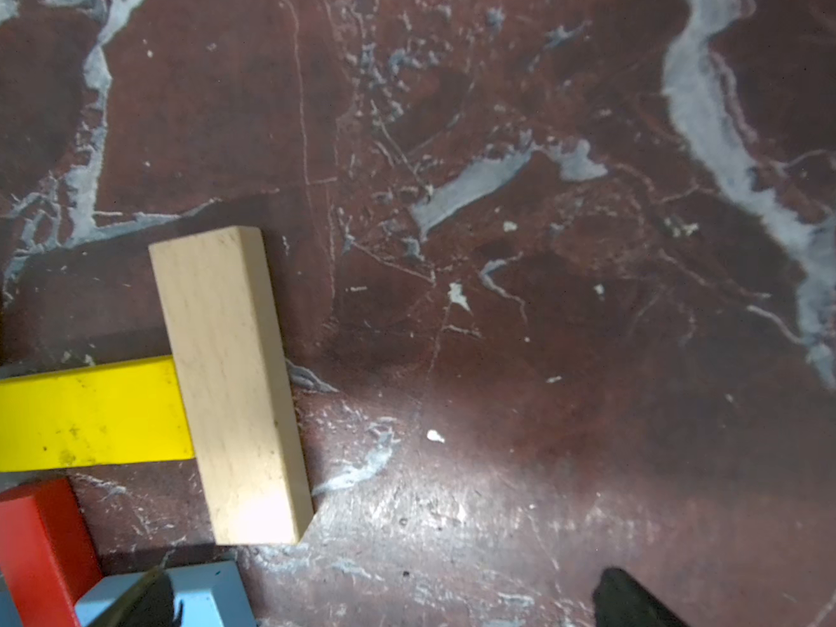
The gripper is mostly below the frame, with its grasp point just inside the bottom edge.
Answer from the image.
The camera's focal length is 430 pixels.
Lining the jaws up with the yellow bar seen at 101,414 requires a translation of 9.2 centimeters to the left and 0.7 centimeters up.
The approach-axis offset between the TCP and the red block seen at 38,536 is 4.6 centimeters.
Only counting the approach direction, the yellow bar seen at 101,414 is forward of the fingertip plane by 5.1 centimeters.
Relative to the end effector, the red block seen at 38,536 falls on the left.
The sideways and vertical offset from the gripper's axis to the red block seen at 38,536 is 12.5 centimeters to the left and 3.9 centimeters down.
